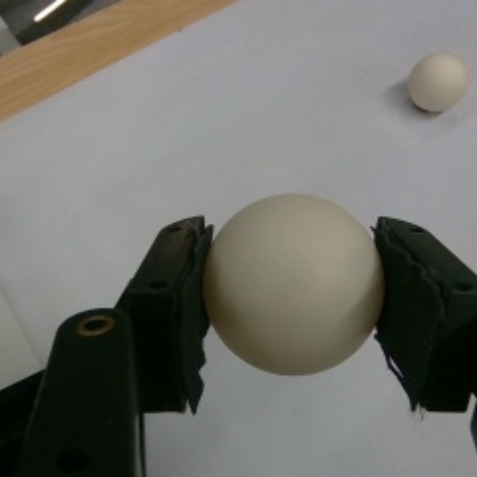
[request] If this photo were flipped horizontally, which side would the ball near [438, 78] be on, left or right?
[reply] left
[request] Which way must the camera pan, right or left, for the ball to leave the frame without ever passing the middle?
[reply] left
